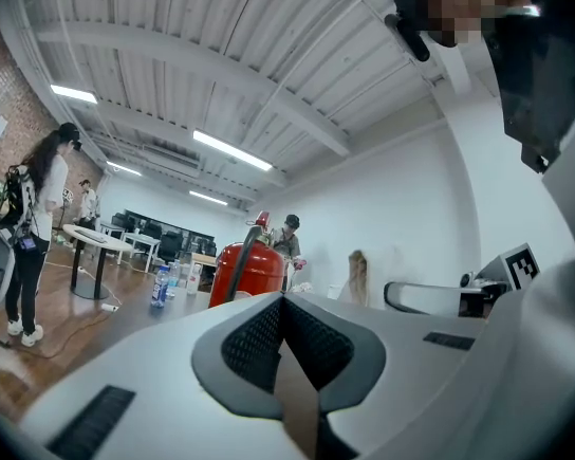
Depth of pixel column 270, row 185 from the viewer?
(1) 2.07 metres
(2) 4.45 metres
(2)
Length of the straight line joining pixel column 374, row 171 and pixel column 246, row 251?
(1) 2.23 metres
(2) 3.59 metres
(1)
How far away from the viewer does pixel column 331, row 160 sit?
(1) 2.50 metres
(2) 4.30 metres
(1)
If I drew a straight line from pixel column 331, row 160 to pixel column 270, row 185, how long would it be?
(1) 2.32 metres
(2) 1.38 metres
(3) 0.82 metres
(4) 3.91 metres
(1)
